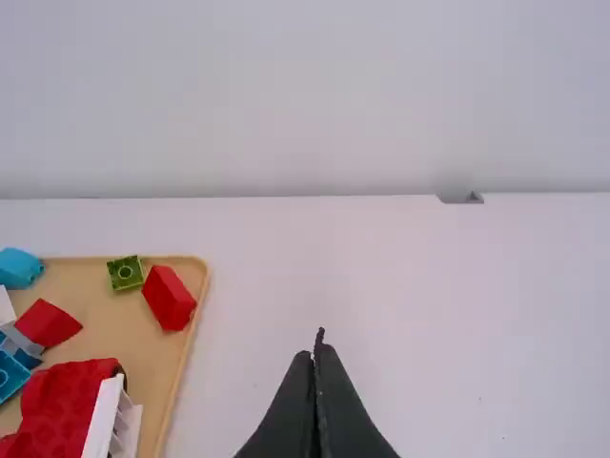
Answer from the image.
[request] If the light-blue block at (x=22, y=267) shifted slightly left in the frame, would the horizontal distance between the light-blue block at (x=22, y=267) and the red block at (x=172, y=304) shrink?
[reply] No
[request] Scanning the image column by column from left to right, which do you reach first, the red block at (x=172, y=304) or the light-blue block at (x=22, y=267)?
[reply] The light-blue block
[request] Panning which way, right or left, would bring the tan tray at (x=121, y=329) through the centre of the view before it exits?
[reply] Left
